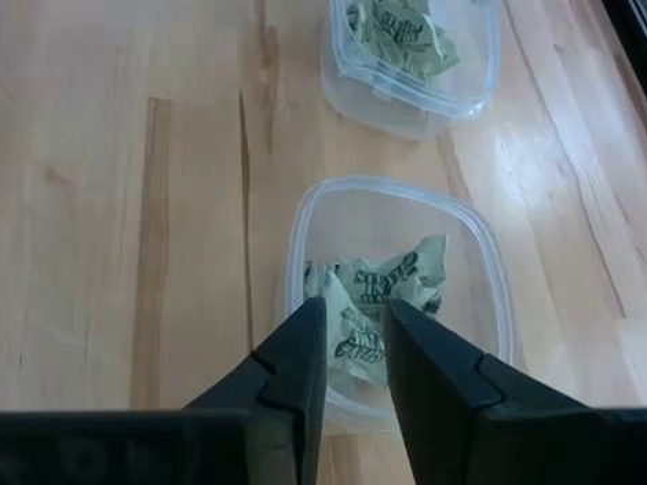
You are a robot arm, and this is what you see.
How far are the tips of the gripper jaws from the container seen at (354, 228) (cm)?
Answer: 10.9
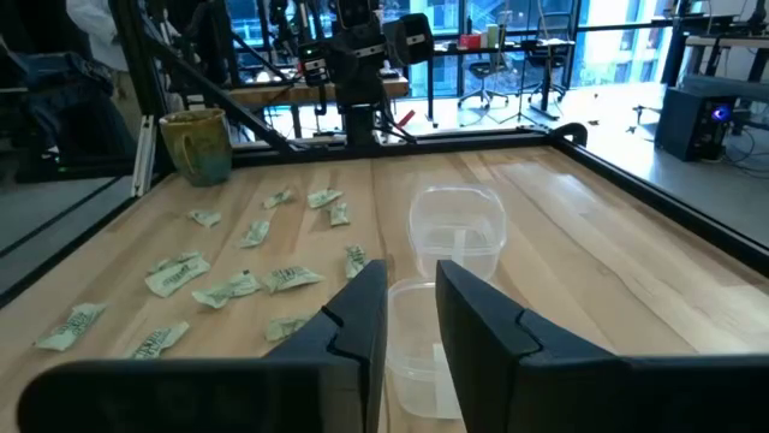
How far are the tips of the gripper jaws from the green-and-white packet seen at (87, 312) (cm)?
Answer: 38.0
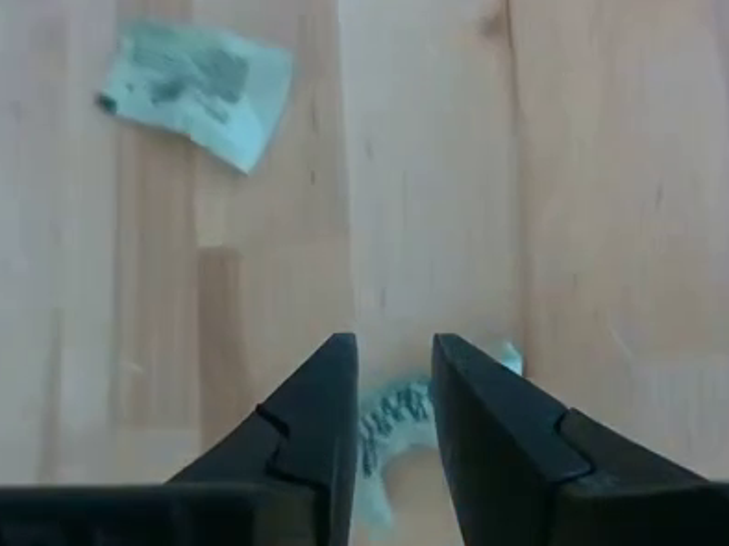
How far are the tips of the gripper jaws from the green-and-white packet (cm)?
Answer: 10.1
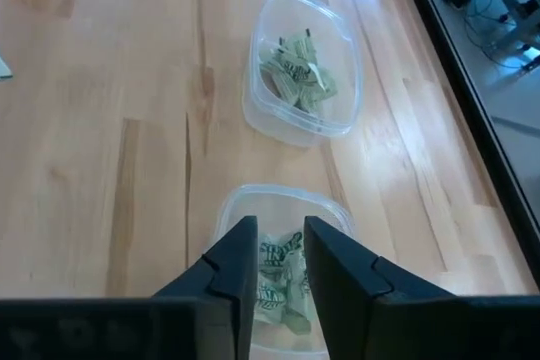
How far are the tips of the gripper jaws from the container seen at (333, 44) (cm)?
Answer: 25.4
